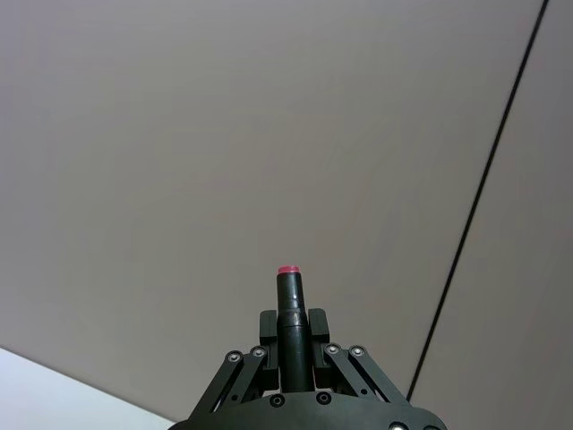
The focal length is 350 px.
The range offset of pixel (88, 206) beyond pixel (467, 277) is 7.5 cm.
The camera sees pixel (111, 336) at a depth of 40.1 cm.
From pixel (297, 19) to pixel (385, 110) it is 10.9 cm.
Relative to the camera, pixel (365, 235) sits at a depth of 32.0 cm.
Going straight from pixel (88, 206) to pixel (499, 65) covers 41.0 cm.
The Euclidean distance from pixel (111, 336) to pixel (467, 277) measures 38.0 cm.
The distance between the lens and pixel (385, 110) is 29.8 cm.
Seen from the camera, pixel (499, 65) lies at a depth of 27.3 cm.
